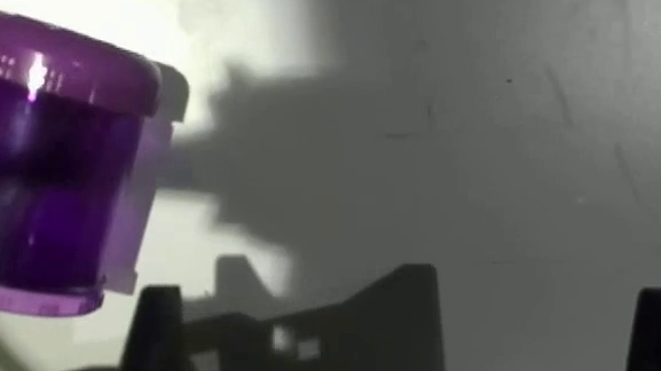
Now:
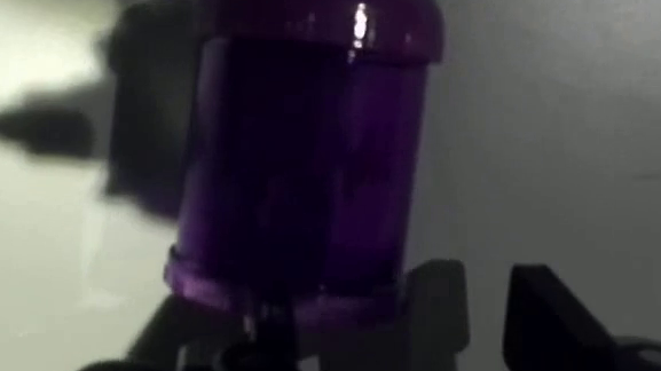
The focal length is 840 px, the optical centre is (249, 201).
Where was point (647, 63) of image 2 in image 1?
[404, 30]
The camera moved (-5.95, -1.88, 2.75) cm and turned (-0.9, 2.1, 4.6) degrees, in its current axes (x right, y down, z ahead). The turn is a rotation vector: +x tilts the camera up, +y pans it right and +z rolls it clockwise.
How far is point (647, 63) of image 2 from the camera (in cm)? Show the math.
In image 1: (404, 30)
Lens distortion: small
Without the rotation = (404, 30) rotated by (0.9, -2.1, -4.6) degrees = (358, 7)
Parallax in x = 358 - 647 = -289 px
Pixels from centre = 358 - 249 = 109 px
Depth = (focal length * move right - pixels from centre * move ahead) / parallax = (840 * (-5.95) - 109 * 2.75) / (-289) = (-4998 - 299.75) / (-289) = -5297.75 / (-289) = 18.3 cm
